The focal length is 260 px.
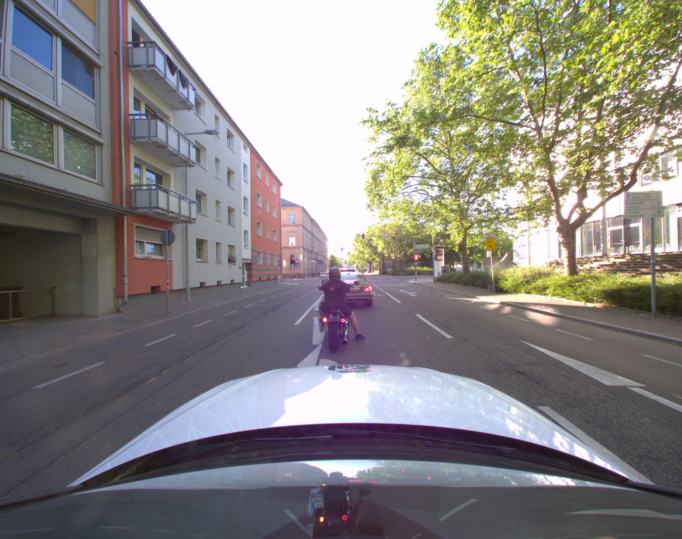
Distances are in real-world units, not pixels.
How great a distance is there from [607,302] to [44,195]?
1741 centimetres

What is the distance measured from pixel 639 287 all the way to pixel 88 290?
18.3m

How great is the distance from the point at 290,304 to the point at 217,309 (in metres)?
3.08

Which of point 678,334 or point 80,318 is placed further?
point 80,318

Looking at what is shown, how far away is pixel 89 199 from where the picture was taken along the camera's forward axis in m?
7.65

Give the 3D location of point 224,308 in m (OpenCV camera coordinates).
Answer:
(-5.40, 1.77, 11.40)

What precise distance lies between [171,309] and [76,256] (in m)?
3.49

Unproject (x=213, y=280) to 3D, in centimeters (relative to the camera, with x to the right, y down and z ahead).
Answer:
(-825, 79, 1592)

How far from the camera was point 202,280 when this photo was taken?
14734 mm

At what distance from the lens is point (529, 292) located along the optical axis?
12.7 metres

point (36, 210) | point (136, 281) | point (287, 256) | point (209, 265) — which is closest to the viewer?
point (36, 210)

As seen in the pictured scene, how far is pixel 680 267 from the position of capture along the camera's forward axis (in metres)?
12.3

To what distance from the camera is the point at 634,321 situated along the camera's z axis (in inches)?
269

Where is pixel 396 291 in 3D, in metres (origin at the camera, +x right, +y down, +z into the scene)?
(3.47, 1.57, 17.27)

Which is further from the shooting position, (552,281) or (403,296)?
(403,296)

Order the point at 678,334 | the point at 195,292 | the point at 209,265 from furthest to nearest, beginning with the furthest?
the point at 209,265 → the point at 195,292 → the point at 678,334

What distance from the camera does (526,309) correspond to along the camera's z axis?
972cm

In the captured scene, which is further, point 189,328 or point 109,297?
point 109,297

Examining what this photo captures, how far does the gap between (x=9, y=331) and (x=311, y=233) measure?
177ft

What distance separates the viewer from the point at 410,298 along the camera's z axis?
43.5 ft

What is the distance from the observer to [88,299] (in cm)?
889

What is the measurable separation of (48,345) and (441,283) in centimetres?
2373

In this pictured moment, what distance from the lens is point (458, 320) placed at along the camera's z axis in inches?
298
